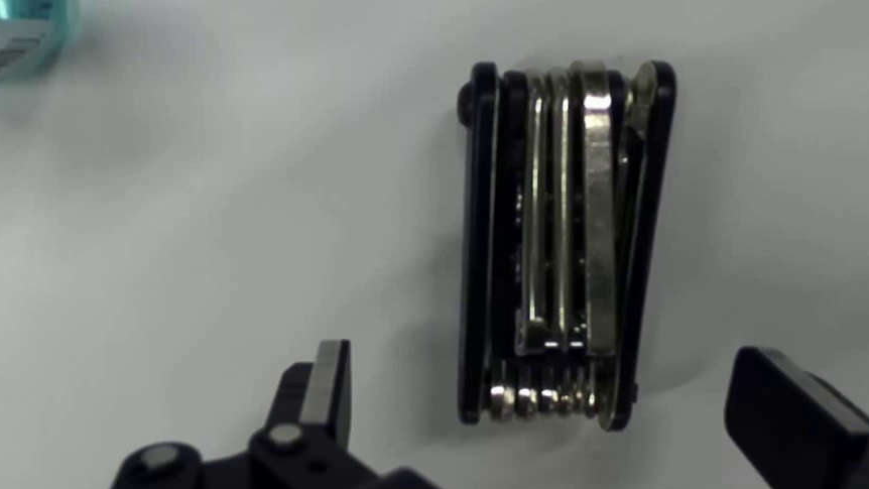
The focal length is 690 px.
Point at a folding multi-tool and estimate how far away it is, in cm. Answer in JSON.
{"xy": [561, 237], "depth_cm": 15.1}
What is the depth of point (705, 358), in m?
0.191
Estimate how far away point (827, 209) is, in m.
0.176
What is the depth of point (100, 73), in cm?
17.4
